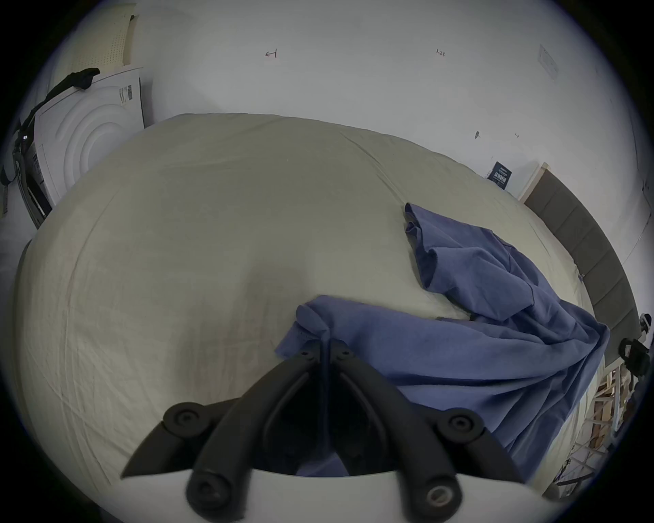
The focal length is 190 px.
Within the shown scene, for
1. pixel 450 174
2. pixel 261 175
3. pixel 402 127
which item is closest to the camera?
pixel 261 175

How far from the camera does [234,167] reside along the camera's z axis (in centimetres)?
24.3

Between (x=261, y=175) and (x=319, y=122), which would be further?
(x=319, y=122)

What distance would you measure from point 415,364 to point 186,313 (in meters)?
0.166

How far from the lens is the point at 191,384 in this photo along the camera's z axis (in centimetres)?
8.7

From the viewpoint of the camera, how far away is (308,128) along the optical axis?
0.451 metres

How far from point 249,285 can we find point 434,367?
14.9 cm

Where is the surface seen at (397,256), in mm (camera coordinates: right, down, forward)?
(71, -6, 190)

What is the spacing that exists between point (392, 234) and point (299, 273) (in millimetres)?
118

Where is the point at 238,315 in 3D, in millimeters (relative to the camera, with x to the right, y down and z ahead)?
(-63, 37, 124)

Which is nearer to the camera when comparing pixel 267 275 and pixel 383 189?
pixel 267 275

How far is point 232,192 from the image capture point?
0.668 ft

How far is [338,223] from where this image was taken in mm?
202

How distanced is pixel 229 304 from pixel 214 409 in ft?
0.276

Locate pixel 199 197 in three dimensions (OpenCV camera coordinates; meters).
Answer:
(-0.152, -0.077, 0.189)

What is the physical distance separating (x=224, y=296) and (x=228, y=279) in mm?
15

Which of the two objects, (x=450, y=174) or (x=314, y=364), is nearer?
(x=314, y=364)

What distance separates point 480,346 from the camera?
0.118 m

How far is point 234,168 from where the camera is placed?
0.791ft

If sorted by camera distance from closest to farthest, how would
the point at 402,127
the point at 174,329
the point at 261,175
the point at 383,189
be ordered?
the point at 174,329 < the point at 261,175 < the point at 383,189 < the point at 402,127

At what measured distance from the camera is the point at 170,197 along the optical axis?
0.181 metres

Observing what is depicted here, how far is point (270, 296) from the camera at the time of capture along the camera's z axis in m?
0.138

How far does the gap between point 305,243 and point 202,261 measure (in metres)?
0.093
